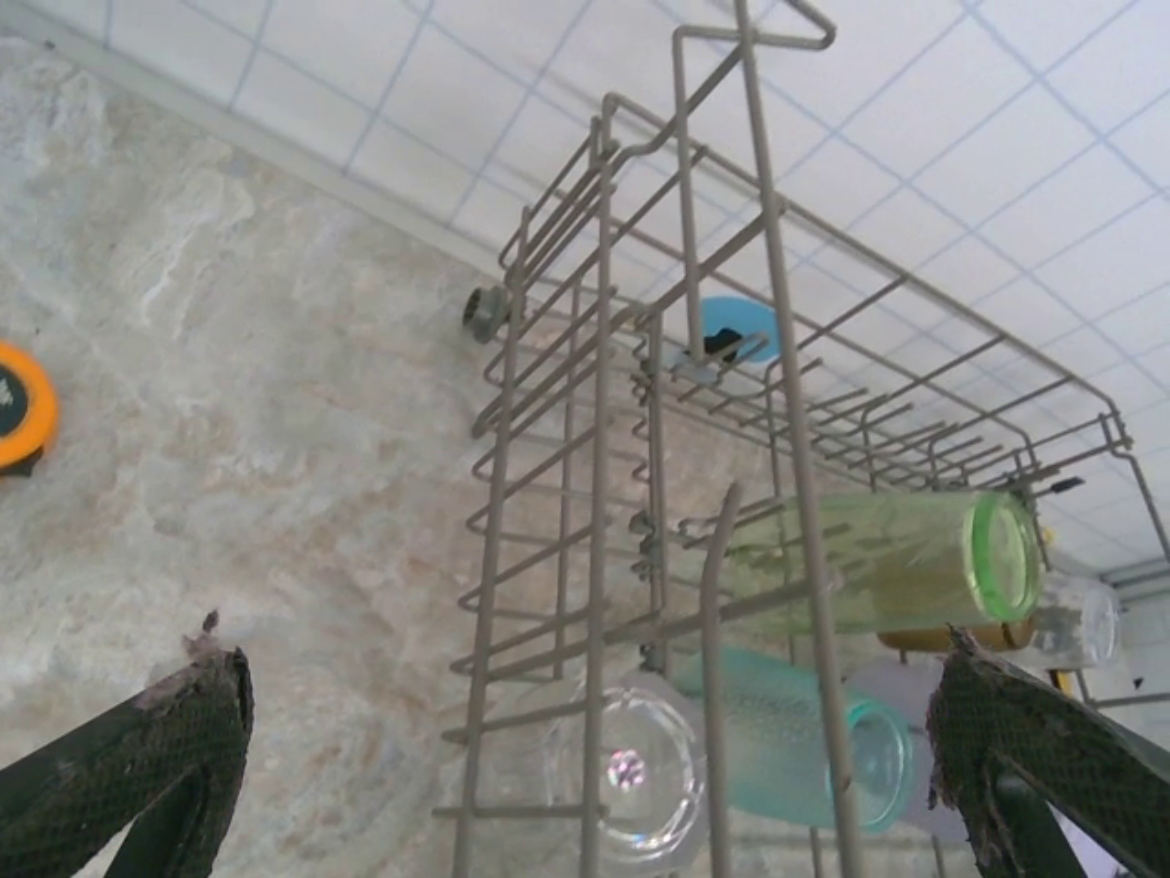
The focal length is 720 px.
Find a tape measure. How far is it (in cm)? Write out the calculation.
Position in the image: (30, 419)
Opposite edges: (29, 355), (29, 474)
Size in the image = 474 - 355 = 119 px
Real size ≈ 4.9 cm
Distance = focal length · real size / size in the image = 720 · 4.9 / 119 = 29.6 cm
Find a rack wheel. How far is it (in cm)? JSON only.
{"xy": [489, 302], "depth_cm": 42.1}
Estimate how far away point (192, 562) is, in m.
0.312
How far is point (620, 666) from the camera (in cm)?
40.3
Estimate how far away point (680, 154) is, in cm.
27.6
